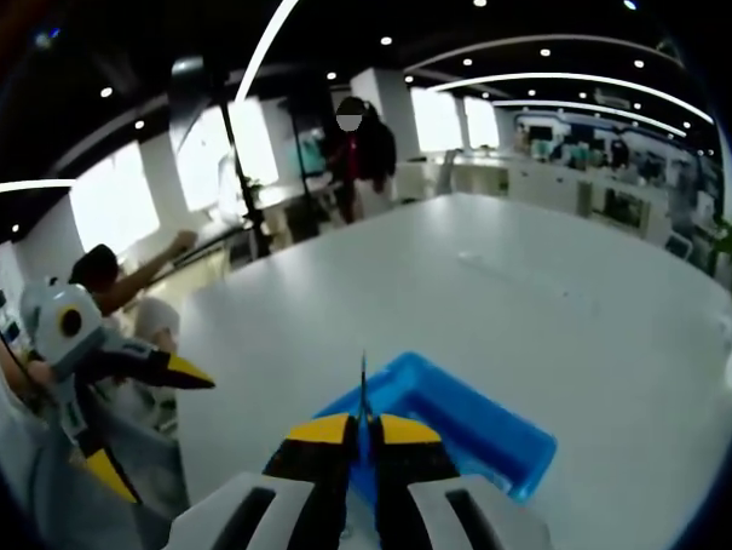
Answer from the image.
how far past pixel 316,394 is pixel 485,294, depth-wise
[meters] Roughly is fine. 0.1 metres.
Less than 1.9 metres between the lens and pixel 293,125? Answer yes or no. Yes.
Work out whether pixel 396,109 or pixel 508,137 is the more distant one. It would be pixel 508,137.
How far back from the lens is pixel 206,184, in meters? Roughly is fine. It's roughly 3.1 metres from the lens.
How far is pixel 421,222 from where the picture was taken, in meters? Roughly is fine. 0.8 metres or so.
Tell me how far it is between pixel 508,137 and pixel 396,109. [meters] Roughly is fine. About 3.3 metres, straight-line.
